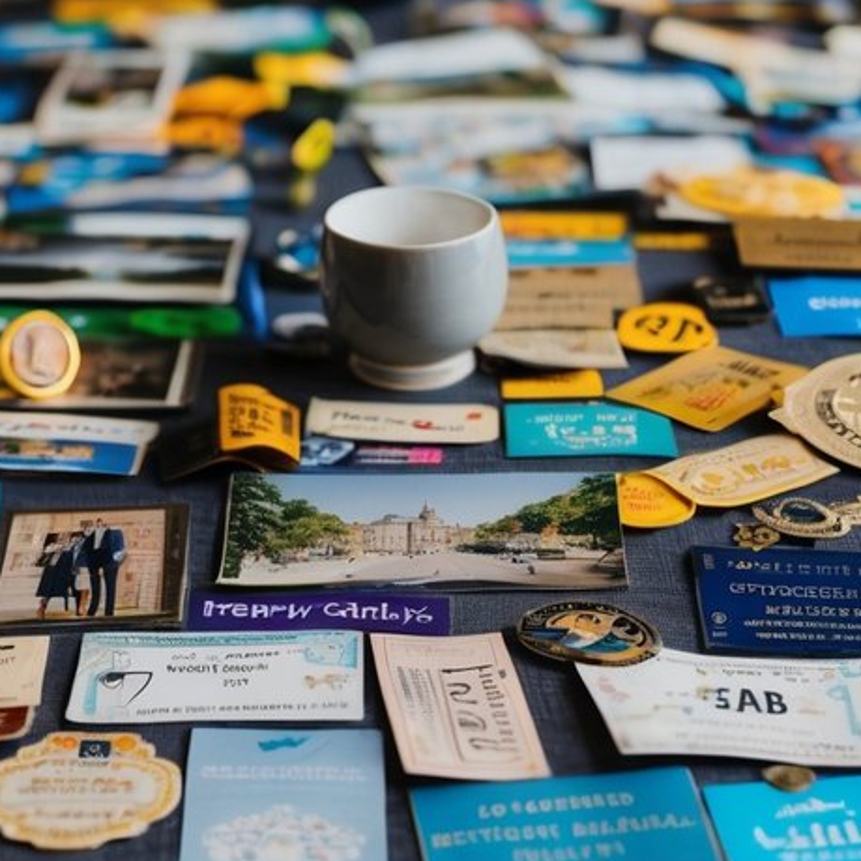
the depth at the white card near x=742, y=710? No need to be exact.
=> 1.1 meters
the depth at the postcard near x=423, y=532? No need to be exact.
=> 1.2 meters
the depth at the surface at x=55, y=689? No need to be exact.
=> 1.1 meters
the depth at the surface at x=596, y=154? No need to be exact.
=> 1.6 meters
